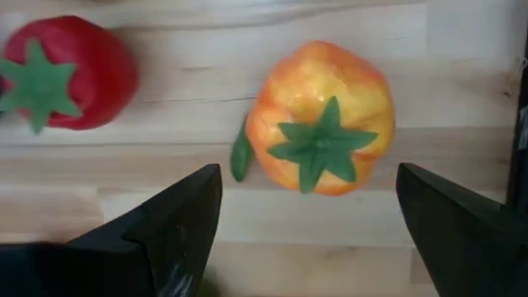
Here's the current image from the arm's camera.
### Any idea how wide the orange-yellow pepper is? Report lengths in millimeters. Format: JSON
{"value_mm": 67}

### How far off is the red tomato from whoever took this picture? Report lengths in millimeters. Format: JSON
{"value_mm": 165}

### How far from the orange-yellow pepper at pixel (324, 117) is the red tomato at pixel (62, 74)? Report lengths in millimeters. Format: JSON
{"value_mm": 138}

